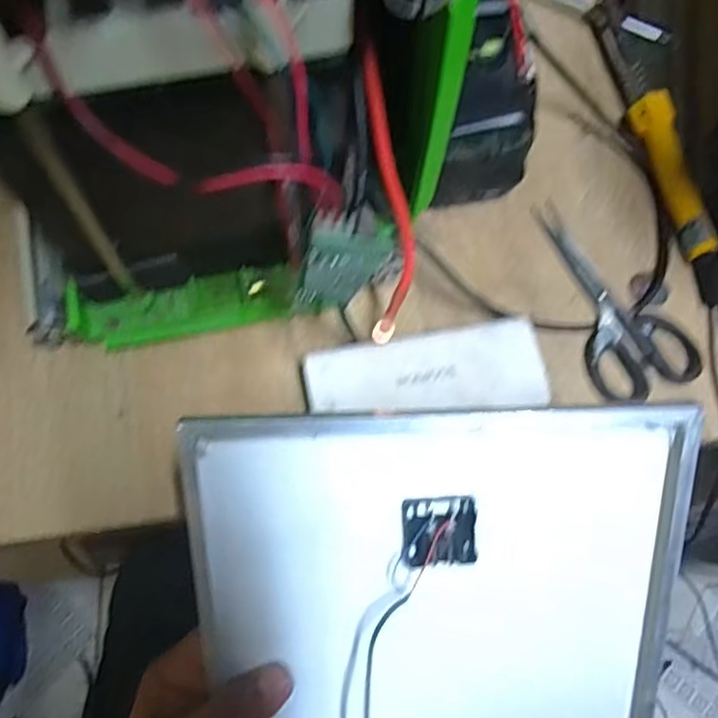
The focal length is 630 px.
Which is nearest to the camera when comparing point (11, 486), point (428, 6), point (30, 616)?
point (428, 6)

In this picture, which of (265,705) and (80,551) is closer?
(265,705)

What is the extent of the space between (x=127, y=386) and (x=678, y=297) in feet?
1.18

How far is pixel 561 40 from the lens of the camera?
50.9 cm

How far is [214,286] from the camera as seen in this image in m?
0.40

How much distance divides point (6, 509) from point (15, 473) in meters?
0.02

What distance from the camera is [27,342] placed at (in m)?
0.39

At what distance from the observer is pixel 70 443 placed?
0.37 m

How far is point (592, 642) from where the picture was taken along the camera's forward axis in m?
0.32

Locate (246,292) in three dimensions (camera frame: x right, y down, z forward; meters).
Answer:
(-0.071, -0.040, 0.402)

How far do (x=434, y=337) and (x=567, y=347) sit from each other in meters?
0.09

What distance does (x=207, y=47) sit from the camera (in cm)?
26.5

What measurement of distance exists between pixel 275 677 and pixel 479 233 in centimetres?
30.8

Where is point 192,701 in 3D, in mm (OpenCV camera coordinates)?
(-82, 169, 288)

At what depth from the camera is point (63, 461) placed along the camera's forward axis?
1.207 ft

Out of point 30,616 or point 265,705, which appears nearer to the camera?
point 265,705

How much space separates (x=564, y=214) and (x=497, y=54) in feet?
0.36

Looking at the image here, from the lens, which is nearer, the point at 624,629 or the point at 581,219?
the point at 624,629

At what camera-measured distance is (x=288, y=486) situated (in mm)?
309

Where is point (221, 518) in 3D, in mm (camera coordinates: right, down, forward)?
(-66, 76, 290)

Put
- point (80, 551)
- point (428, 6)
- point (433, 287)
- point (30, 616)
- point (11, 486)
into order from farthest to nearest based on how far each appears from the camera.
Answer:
point (30, 616), point (80, 551), point (433, 287), point (11, 486), point (428, 6)

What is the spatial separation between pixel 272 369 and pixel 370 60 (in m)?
0.18

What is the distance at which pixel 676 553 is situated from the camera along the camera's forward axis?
290 millimetres
